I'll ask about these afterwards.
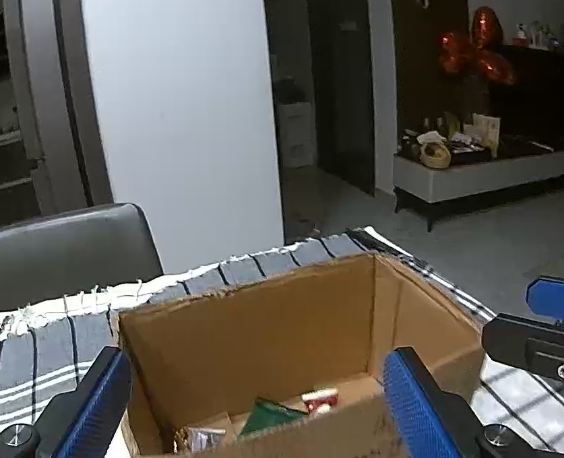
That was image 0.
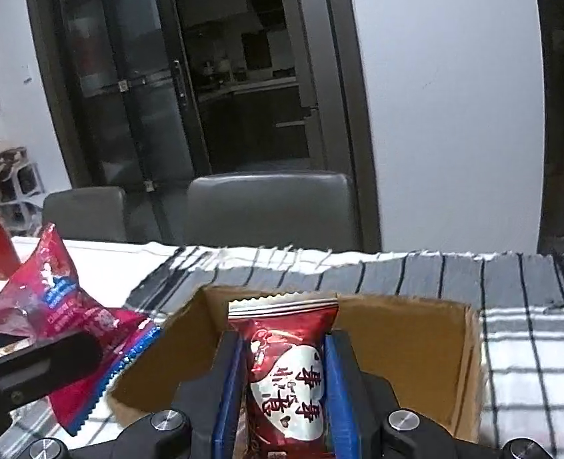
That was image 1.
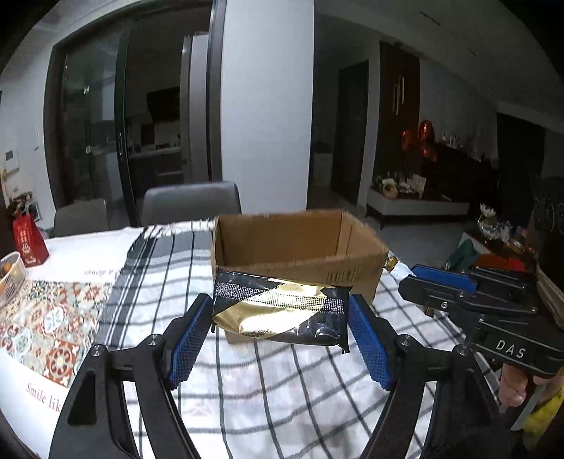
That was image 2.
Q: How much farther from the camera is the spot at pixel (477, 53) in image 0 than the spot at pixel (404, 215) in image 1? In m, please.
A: 0.89
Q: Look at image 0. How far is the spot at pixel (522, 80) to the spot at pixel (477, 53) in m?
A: 0.55
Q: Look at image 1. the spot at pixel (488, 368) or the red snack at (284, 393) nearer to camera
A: red snack at (284, 393)
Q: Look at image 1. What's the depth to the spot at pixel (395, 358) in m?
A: 0.31
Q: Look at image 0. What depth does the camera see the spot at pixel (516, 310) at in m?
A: 1.59
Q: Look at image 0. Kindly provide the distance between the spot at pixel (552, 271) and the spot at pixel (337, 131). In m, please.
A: 2.01
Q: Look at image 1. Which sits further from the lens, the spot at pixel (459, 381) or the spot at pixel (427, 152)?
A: spot at pixel (427, 152)
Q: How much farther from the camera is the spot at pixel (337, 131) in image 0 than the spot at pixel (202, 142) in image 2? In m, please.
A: 1.97
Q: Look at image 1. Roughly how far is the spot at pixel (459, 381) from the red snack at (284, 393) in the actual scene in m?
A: 0.25
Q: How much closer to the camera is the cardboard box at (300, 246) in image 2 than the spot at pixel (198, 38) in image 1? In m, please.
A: 3.25
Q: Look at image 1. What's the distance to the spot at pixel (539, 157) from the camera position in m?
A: 1.14
